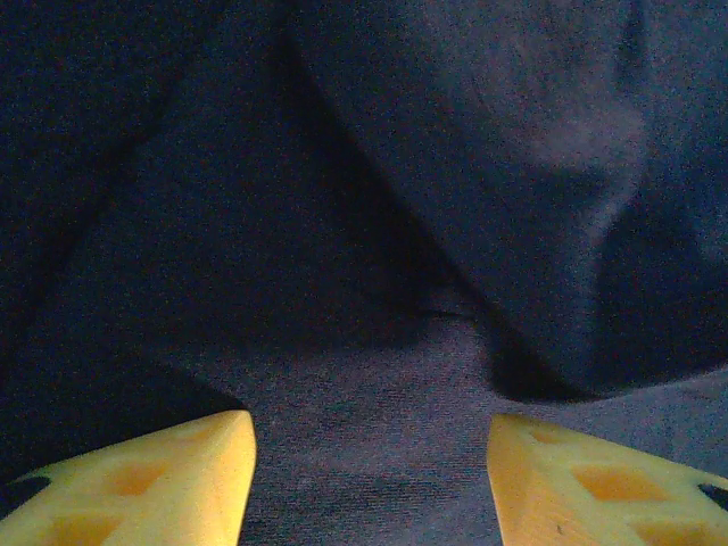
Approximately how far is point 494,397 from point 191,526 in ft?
0.285

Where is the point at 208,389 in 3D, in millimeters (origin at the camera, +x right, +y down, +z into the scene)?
(-30, 23, 86)

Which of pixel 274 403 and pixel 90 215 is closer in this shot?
pixel 90 215

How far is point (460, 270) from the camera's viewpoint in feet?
0.347

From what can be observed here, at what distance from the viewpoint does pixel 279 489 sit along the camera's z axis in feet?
0.319

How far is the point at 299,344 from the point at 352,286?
16 millimetres

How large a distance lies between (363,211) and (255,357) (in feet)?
0.120

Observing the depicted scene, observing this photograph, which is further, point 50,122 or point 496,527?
point 496,527

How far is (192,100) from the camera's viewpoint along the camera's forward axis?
72 millimetres

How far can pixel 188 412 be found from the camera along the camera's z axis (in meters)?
0.085

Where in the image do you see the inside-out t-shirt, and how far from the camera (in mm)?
(342, 228), 89 mm

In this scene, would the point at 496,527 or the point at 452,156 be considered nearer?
the point at 452,156

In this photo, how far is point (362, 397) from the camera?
0.103m

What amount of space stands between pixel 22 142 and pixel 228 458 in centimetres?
6.0

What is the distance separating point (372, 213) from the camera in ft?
0.300

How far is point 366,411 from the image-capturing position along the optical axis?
104 mm

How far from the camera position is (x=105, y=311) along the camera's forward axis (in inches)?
2.86

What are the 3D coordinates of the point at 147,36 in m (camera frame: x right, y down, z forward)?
(-0.033, -0.036, 0.066)
